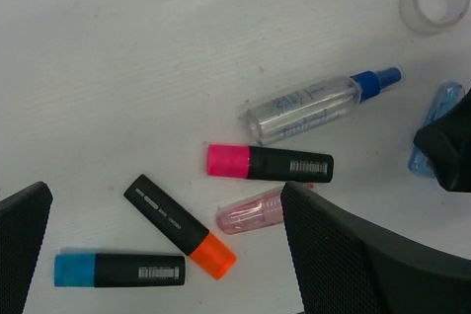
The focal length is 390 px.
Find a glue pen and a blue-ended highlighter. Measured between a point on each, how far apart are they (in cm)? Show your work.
Glue pen: at (302, 109), depth ≈ 29.9 cm
Blue-ended highlighter: at (76, 270), depth ≈ 30.4 cm
Difference across the image ≈ 21.8 cm
Depth difference = 30.4 − 29.9 = 0.5 cm
Distance = √(difference across the image² + depth difference²) = √(21.8² + 0.5²) = 21.8 cm
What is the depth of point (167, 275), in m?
0.311
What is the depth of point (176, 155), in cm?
32.4
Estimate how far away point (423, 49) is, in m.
0.333
